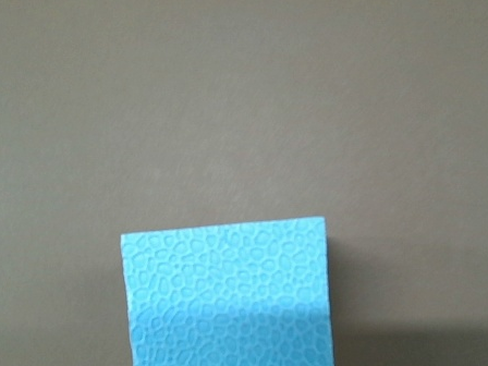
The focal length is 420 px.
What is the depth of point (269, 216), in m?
0.201
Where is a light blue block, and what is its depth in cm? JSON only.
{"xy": [227, 301], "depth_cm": 11.7}
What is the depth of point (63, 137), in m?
0.215
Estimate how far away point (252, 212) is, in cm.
20.2
